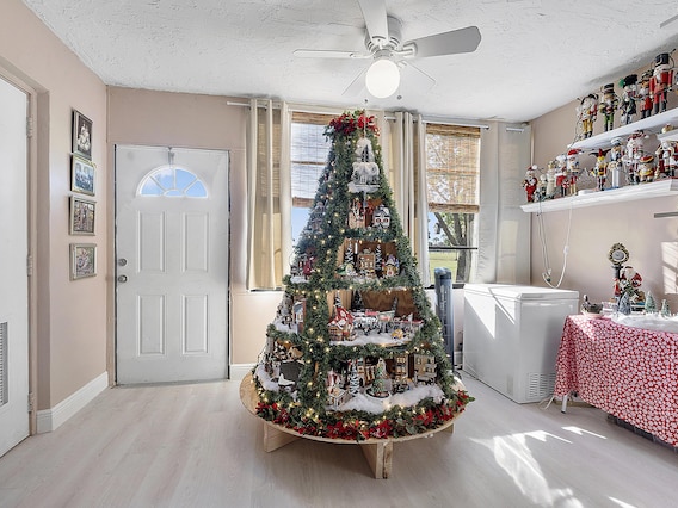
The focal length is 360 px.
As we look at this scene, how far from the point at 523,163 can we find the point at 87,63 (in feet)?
13.7

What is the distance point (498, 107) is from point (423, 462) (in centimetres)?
323

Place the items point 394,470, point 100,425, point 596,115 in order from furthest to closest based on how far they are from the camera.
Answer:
point 596,115
point 100,425
point 394,470

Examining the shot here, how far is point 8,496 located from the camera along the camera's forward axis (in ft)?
5.69

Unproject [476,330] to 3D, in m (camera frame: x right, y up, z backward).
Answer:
(1.32, -0.74, -3.48)

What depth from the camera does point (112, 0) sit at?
2036 millimetres

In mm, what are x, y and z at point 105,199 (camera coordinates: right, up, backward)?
(-2069, 481, -3131)

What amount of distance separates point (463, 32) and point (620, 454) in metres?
2.63

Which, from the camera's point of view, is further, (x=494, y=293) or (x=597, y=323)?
(x=494, y=293)

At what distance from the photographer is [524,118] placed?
3874 mm

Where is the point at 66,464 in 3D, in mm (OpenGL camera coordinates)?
(-1558, -1202, -2013)

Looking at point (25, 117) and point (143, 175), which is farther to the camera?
point (143, 175)

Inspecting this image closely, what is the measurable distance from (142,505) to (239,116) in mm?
3021

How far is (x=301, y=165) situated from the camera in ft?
11.6

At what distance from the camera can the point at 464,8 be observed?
2.12 m

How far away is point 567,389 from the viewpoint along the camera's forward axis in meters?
2.75

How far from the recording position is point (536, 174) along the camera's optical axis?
3.73 metres

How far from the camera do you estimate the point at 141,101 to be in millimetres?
3196

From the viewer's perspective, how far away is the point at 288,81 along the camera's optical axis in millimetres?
3037

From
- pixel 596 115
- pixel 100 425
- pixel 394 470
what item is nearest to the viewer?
pixel 394 470

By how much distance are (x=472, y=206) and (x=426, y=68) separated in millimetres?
1647

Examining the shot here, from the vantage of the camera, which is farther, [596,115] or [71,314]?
[596,115]

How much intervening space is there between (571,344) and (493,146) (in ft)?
7.05
